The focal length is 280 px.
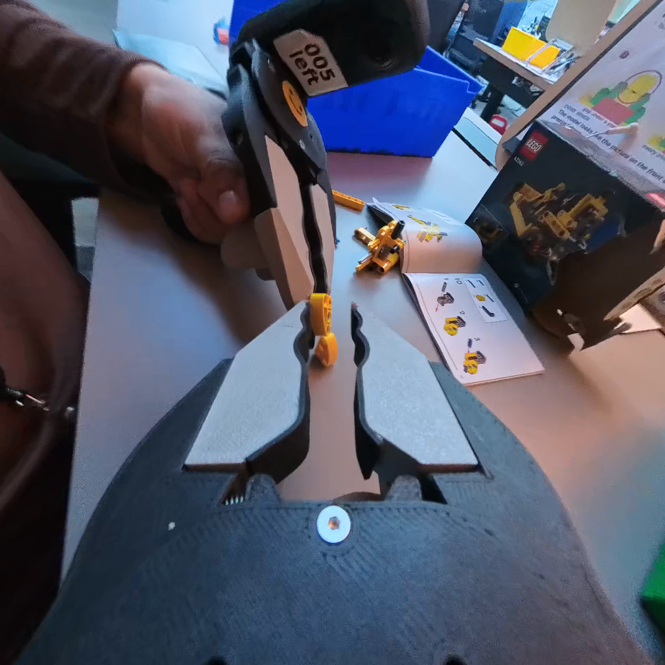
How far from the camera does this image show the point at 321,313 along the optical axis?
0.15 metres

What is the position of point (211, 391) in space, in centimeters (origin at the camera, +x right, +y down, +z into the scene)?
(-3.6, 1.7, 8.2)

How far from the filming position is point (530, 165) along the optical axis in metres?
0.27

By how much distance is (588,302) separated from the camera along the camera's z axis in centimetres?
24.9

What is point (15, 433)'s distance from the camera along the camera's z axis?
0.478ft

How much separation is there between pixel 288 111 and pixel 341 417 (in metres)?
0.19

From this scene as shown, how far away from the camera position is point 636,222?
0.21 m

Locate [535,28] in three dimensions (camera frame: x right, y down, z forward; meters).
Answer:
(2.215, -3.310, 3.042)

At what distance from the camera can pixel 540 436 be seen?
214 millimetres

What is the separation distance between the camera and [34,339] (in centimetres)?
16.4

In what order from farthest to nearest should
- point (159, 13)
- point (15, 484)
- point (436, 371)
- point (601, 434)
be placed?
point (159, 13) → point (601, 434) → point (15, 484) → point (436, 371)

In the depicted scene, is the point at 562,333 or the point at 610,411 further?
the point at 562,333

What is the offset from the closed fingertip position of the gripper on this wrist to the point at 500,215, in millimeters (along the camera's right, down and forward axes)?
(187, -116, 157)

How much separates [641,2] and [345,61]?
1.229 ft

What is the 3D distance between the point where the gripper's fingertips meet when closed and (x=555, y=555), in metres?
0.12

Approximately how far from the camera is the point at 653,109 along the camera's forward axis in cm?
27.3

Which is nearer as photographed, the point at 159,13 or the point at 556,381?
the point at 556,381

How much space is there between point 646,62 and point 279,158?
40.3 cm

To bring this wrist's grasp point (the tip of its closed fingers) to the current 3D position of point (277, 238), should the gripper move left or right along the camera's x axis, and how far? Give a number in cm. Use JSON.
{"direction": "left", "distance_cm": 2.8}

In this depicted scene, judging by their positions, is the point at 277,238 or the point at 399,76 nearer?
the point at 277,238

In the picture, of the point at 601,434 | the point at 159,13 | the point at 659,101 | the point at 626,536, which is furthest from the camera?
the point at 159,13

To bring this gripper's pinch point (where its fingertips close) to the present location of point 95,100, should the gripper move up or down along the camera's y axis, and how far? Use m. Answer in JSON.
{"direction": "up", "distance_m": 0.146}

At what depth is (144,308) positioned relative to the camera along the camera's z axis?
185mm

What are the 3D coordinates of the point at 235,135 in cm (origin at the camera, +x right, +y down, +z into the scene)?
(-4.9, -9.9, 14.1)

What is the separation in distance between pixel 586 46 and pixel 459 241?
217.2cm

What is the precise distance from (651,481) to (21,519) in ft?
1.38

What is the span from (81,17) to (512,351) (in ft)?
11.67
